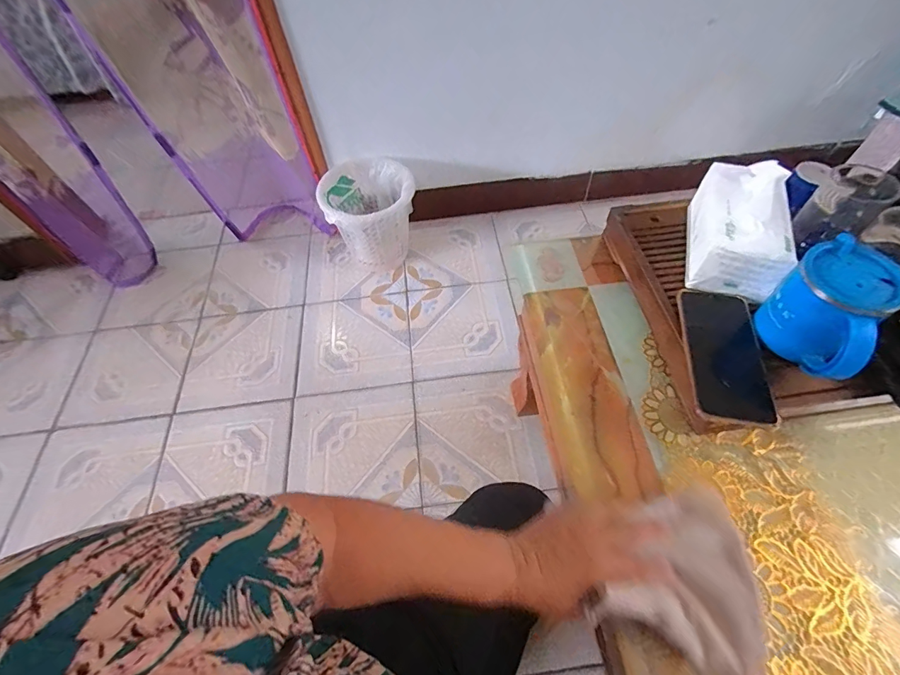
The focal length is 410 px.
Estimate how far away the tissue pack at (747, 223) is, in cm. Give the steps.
Opposite edges: (756, 163), (757, 304)
True span ~ 16.9 cm
Apparent span = sqrt((757 - 756)**2 + (304 - 163)**2) = 141 px
Distance = focal length * true span / apparent span = 410 * 16.9 / 141 = 49.1 cm
